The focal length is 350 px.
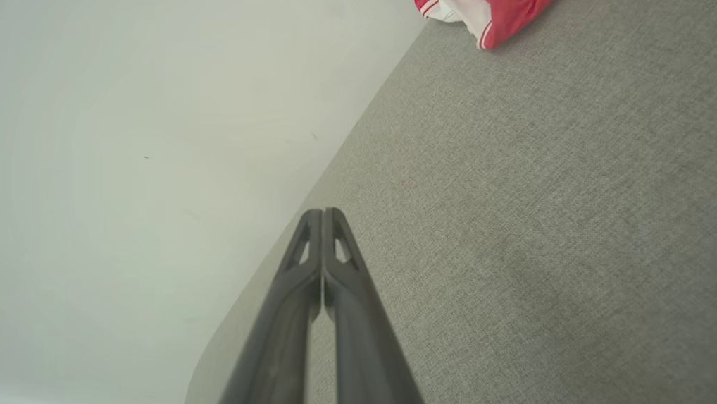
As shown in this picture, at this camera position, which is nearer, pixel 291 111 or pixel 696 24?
pixel 696 24

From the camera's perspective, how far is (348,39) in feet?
1.79

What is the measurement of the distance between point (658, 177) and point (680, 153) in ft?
0.04

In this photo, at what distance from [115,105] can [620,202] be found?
0.67 meters

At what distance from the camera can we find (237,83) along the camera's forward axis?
55.4 cm

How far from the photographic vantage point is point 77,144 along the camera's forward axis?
56.5 cm

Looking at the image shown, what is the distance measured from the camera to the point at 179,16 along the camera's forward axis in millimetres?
499

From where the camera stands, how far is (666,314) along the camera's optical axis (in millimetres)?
127

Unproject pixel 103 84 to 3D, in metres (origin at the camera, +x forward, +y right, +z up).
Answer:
(0.527, -0.414, 0.192)

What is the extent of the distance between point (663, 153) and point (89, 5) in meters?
0.68

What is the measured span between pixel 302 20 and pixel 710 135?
0.51m

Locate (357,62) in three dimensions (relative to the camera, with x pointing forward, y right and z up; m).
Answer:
(0.566, -0.002, 0.228)

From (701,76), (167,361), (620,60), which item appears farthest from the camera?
(167,361)

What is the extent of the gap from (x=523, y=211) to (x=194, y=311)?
794 mm

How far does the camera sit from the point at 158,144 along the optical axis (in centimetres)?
58.4

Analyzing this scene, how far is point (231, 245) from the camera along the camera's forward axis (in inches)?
27.60

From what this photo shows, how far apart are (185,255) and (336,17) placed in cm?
54.3

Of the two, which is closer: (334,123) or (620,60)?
(620,60)

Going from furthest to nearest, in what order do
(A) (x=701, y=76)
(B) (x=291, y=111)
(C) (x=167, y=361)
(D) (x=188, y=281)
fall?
(C) (x=167, y=361)
(D) (x=188, y=281)
(B) (x=291, y=111)
(A) (x=701, y=76)

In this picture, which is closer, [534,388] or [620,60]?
[534,388]

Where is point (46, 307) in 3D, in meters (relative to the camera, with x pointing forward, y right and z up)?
(0.720, -0.720, -0.244)

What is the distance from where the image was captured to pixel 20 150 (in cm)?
55.5

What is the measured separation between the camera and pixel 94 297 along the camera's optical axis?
723mm
